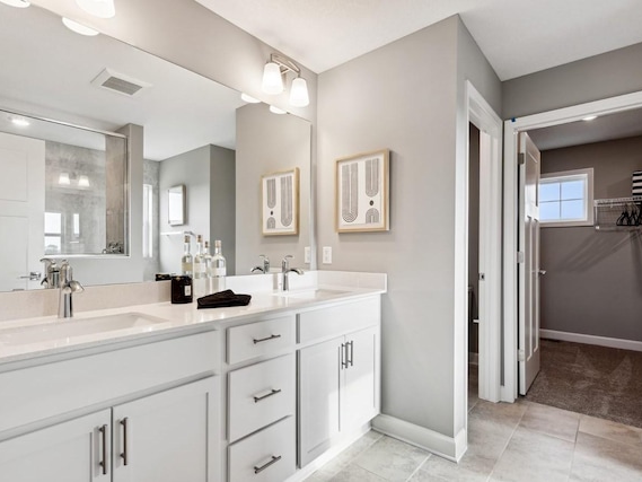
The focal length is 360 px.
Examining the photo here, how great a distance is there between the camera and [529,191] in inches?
114

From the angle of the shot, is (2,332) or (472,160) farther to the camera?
(472,160)

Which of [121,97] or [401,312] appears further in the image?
[401,312]

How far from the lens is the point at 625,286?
4.17 metres

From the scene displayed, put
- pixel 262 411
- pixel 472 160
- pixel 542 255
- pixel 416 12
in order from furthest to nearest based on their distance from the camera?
pixel 542 255 > pixel 472 160 > pixel 416 12 > pixel 262 411

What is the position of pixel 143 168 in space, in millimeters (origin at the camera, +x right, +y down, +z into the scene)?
(-839, -342, 1672)

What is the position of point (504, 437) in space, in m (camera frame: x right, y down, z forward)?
(1.12, 1.20, 2.20)

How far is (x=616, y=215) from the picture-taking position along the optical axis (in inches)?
167

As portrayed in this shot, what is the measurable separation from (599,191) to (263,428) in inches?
188

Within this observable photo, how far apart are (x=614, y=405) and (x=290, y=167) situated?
115 inches

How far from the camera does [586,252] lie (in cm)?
442

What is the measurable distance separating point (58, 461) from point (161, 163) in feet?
4.10

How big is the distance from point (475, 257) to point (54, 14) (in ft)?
11.9

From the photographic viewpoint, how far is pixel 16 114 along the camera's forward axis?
4.33 ft

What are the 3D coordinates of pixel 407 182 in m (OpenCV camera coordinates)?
(0.52, -0.36, 2.17)

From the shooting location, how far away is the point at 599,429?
90.9 inches

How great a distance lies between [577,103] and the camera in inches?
98.8

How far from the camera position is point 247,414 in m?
1.45

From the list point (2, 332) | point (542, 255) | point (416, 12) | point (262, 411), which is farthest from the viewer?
point (542, 255)

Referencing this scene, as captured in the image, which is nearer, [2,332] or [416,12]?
[2,332]

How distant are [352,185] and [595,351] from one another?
12.0 ft

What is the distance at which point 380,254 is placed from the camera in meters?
2.28

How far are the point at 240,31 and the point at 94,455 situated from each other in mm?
2104
